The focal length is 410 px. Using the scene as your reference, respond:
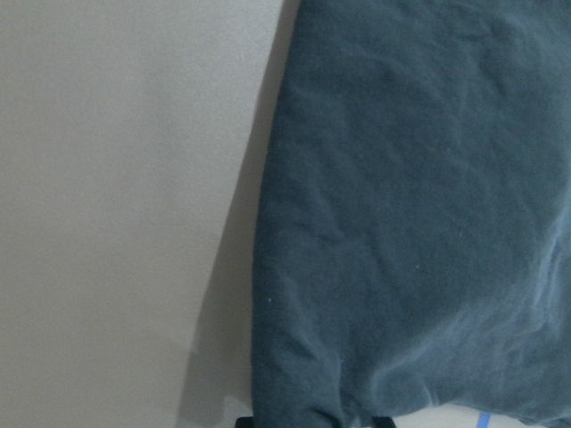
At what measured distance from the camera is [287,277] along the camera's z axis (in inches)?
6.21

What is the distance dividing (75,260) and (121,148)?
38mm

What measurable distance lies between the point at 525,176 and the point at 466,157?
41mm

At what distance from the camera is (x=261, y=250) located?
15.5 cm

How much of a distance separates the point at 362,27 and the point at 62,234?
0.132 m

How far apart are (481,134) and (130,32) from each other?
156 millimetres

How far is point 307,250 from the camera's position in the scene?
162 millimetres

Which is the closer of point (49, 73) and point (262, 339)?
point (49, 73)

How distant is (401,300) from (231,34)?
0.127m

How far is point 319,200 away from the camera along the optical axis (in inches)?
6.37

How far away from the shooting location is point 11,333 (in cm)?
12.2

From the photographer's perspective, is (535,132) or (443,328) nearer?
(443,328)

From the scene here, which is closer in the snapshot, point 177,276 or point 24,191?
point 24,191

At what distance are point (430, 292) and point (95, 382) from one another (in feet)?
0.453

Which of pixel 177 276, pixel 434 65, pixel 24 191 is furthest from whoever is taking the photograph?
pixel 434 65

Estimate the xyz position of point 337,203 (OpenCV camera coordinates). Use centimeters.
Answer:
(2.1, -0.5, 16.6)

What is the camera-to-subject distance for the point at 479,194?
19.7 centimetres

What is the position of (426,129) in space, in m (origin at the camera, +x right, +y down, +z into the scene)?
(0.061, -0.038, 0.181)

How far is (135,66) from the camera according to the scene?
131mm

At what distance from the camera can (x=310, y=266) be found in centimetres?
16.3

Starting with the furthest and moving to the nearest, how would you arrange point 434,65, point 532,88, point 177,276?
1. point 532,88
2. point 434,65
3. point 177,276

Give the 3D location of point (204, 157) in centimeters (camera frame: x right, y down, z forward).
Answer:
(-2.8, -2.1, 14.4)

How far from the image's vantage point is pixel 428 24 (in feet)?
0.584
